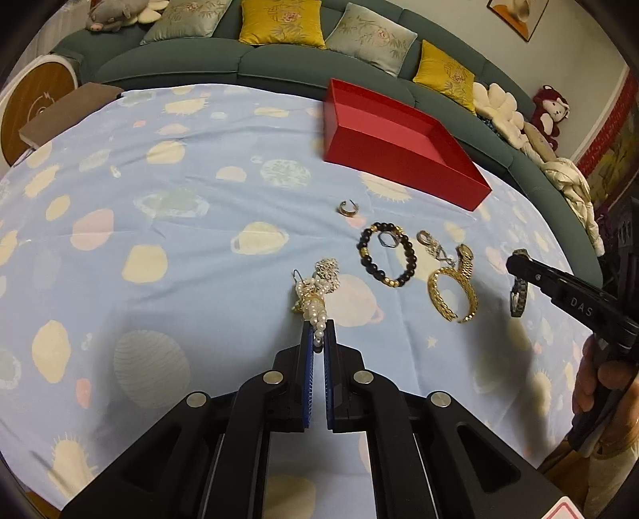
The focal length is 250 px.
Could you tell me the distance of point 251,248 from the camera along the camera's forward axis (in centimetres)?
17.6

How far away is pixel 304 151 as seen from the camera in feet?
0.886

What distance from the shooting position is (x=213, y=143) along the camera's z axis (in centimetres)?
23.6

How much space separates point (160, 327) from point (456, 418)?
15.4 cm

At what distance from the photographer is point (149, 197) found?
0.566 feet

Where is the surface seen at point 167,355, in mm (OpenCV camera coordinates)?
(-90, 52, 119)

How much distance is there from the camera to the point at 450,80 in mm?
941

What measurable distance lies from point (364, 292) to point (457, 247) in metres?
0.150

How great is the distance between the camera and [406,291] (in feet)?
0.652

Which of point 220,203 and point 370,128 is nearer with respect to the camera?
point 220,203

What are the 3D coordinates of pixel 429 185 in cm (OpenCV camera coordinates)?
(14.2, -10.8, 28.9)

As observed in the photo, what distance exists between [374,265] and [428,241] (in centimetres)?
8.8

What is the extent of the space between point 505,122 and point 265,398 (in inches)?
73.33

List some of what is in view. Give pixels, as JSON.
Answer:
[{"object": "pearl strand", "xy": [316, 308]}]

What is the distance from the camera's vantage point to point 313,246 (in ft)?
0.642

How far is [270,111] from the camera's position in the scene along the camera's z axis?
1.022 feet

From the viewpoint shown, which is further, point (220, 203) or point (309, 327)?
point (220, 203)

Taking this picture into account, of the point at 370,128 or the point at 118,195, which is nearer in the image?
the point at 118,195
